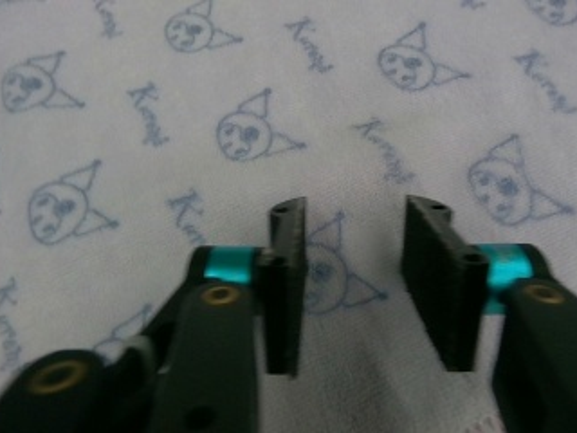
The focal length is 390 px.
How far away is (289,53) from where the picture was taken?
6.43 inches

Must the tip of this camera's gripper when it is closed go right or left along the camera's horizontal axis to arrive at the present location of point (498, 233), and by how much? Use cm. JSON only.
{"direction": "right", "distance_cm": 5.6}

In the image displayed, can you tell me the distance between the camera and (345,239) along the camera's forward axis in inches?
5.39

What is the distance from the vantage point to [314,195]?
0.14 metres

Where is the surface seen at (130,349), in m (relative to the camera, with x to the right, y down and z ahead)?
(-0.025, 0.021, 0.064)

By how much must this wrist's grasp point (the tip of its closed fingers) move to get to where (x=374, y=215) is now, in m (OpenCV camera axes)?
(0.014, -0.007, 0.026)

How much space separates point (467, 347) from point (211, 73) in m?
0.14

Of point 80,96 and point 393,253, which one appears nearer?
point 393,253

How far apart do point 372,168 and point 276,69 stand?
5.9cm

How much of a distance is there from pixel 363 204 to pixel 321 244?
21 mm

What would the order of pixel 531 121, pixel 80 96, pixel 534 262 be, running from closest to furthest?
pixel 534 262, pixel 531 121, pixel 80 96

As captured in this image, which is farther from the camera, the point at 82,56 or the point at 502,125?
the point at 82,56

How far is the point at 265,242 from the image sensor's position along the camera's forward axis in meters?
0.13

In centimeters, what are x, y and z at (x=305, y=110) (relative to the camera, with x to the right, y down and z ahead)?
(0.7, -4.1, 15.4)

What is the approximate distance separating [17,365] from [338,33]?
0.556ft

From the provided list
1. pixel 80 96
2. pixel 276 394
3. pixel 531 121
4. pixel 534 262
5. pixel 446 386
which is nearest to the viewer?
pixel 534 262

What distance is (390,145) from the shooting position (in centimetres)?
14.5

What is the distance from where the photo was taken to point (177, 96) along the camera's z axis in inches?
6.36

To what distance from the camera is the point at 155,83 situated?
0.17m

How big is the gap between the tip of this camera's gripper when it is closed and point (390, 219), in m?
0.03

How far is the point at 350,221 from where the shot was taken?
0.453 feet

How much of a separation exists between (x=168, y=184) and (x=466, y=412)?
4.75 inches

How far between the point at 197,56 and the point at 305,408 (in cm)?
14.1

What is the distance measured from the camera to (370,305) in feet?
0.42

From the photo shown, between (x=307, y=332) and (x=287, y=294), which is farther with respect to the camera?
(x=307, y=332)

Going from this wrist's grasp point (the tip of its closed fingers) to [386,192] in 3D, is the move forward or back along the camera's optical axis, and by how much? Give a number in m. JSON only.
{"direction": "forward", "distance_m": 0.028}

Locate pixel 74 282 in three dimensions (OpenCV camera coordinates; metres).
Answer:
(-0.074, 0.023, 0.140)
